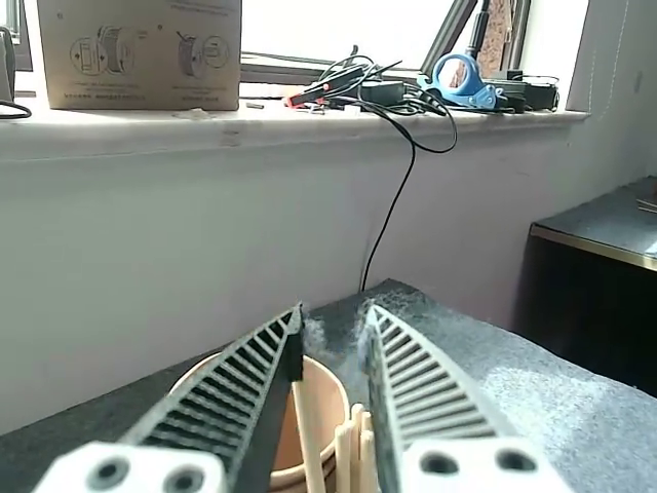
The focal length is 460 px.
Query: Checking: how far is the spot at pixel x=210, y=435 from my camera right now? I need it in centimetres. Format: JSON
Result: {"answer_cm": 8.7}
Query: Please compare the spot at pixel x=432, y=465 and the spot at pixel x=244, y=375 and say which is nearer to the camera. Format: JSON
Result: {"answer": "spot at pixel x=432, y=465"}
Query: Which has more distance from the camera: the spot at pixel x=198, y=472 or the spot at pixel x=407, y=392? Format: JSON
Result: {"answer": "spot at pixel x=407, y=392"}
